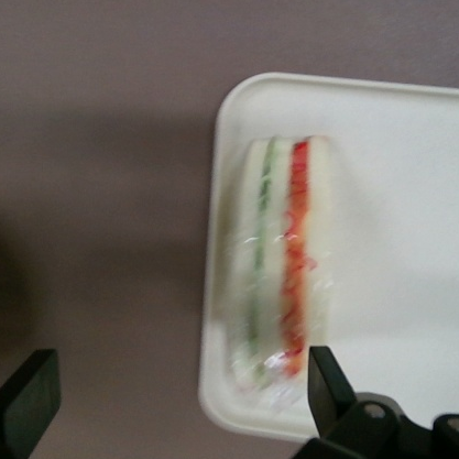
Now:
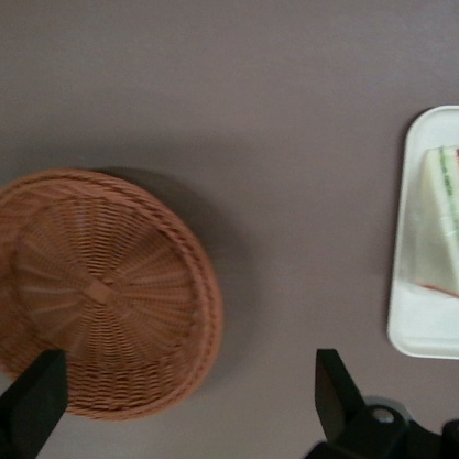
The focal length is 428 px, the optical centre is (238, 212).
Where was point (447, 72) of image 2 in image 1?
[283, 21]
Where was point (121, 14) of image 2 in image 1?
out of view
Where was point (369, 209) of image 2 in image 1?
[174, 220]
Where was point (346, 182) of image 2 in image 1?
[140, 176]
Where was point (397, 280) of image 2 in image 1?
[211, 322]
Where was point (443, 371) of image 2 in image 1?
[277, 449]
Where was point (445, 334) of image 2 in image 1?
[278, 402]
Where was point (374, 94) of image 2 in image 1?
[177, 46]
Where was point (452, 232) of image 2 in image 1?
[248, 271]
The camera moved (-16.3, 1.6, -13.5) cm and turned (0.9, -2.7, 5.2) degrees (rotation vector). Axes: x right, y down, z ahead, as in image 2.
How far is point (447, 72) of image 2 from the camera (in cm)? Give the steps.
Match in image 1: (283, 21)
Lens distortion: small
Without the rotation = (283, 21) rotated by (-0.9, 2.7, -5.2) degrees = (286, 24)
Parallax in x = 286 - 447 = -161 px
Pixels from centre = 286 - 238 = 48 px
Depth = (focal length * move right - pixels from centre * move ahead) / parallax = (428 * (-16.3) - 48 * (-13.5)) / (-161) = (-6976.4 - (-648)) / (-161) = -6328.4 / (-161) = 39.3 cm
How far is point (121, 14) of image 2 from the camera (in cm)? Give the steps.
Match in image 1: out of view, so can't triangulate
Estimated depth: about 41.3 cm
